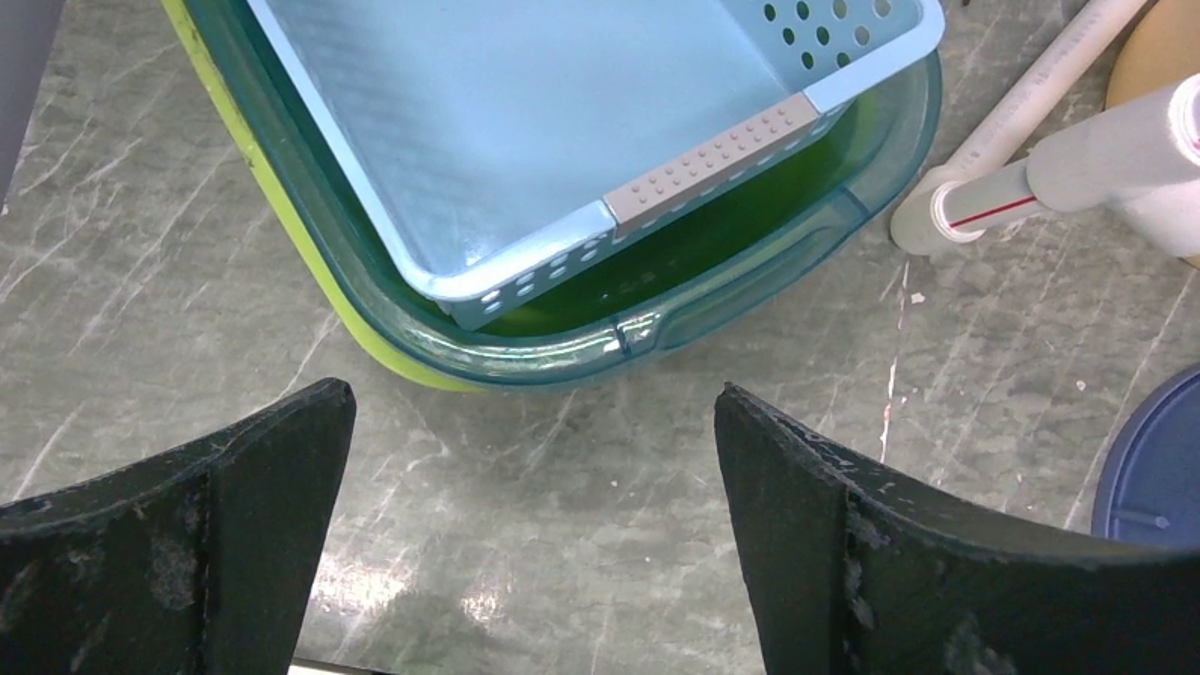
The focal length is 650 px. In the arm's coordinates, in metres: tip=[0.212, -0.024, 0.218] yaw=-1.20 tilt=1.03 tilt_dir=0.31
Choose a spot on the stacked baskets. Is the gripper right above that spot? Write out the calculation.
Stacked baskets: pixel (554, 86)
Going straight down, the gripper lands at: (520, 396)
Offset right in the picture ≈ 0.015 m
Offset up in the picture ≈ 0.147 m
Picture right, in the arm's axes = (cos(yaw), sin(yaw)) = (cos(-1.20), sin(-1.20)) = (0.362, -0.932)
Picture up, in the arm's axes = (-sin(yaw), cos(yaw)) = (0.932, 0.362)
Move = offset right · picture right + offset up · picture up = 0.015 · (0.362, -0.932) + 0.147 · (0.932, 0.362) = (0.142, 0.039) m
Goal = tip + move = (0.212, -0.024) + (0.142, 0.039) = (0.354, 0.015) m
Length of the move = √(0.142² + 0.039²) = 0.147 m
Lined up (within 0.02 m)? 0.147 ≥ 0.02, so no
